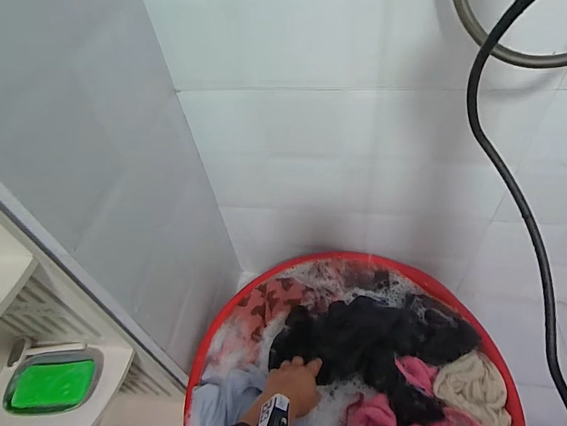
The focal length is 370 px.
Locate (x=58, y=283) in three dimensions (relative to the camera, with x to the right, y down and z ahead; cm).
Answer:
(-26.4, 8.2, 44.0)

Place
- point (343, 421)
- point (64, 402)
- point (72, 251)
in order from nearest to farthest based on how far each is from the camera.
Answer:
point (72, 251) → point (64, 402) → point (343, 421)

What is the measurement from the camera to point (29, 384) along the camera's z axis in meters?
0.549

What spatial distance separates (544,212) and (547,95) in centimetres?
37.4

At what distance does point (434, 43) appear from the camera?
51.0cm

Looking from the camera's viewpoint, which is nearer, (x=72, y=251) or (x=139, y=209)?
(x=72, y=251)

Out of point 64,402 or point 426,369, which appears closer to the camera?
point 64,402

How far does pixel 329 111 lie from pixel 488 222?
0.418 m

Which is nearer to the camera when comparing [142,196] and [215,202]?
[142,196]

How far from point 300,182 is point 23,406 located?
1.843ft

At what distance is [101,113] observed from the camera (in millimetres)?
460

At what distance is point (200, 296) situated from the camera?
0.790 meters

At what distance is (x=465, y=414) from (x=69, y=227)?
644 millimetres

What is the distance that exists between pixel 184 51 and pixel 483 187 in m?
0.591

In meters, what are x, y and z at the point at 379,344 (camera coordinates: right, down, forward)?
(0.178, 0.242, 0.680)

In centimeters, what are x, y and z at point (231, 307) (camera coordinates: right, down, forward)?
(-11.2, 20.3, 80.0)

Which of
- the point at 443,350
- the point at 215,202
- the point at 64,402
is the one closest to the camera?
the point at 64,402

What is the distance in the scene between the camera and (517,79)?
531mm

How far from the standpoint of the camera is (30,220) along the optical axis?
1.230ft

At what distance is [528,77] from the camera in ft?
1.728

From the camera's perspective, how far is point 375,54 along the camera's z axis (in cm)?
53.9

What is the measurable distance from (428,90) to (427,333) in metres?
0.446

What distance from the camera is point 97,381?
562 millimetres
